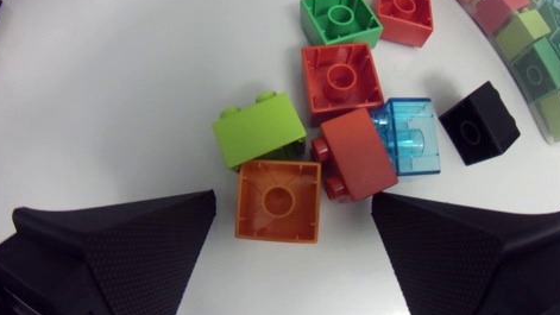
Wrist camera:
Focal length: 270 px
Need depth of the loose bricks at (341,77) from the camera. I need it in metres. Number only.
0.117
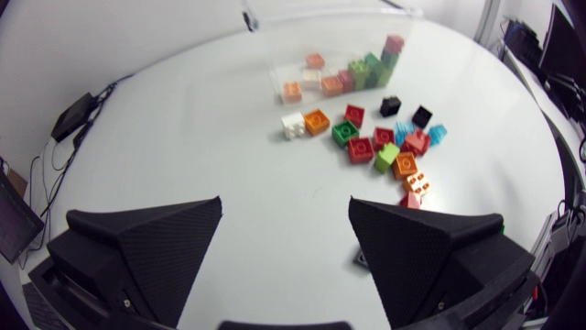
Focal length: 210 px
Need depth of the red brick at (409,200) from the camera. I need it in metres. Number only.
0.224
